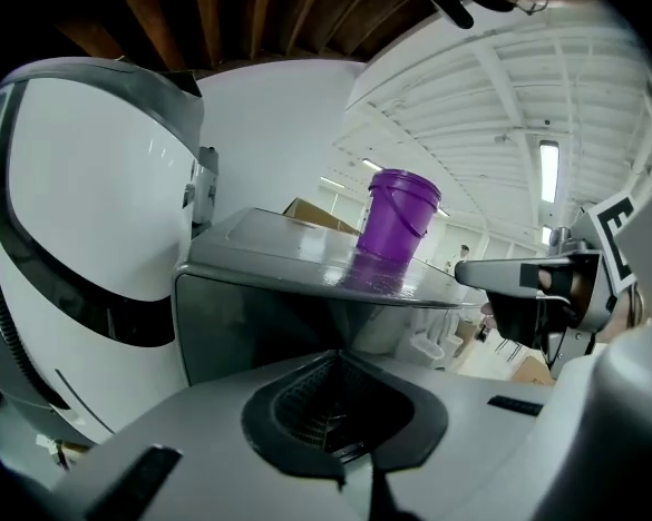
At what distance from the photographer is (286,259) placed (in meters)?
0.126

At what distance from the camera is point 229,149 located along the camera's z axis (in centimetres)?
99.5

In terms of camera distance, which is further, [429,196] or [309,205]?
[309,205]

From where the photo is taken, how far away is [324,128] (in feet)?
4.210

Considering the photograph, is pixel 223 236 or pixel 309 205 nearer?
pixel 223 236

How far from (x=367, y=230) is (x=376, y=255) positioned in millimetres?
79

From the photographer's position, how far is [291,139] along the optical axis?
1.188 meters

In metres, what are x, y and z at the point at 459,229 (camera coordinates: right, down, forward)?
(4.678, -1.113, 4.886)

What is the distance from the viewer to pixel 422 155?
2.427 m

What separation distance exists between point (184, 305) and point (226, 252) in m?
0.040

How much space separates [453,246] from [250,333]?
672.6cm

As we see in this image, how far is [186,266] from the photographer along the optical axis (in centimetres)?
6.8

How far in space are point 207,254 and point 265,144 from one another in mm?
1410

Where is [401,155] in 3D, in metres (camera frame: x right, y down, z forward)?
(1.418, -2.021, 2.730)

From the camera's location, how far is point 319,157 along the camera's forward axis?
4.498ft

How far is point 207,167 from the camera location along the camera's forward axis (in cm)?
73.7

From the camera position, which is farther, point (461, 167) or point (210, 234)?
point (461, 167)

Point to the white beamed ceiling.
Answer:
[503,102]
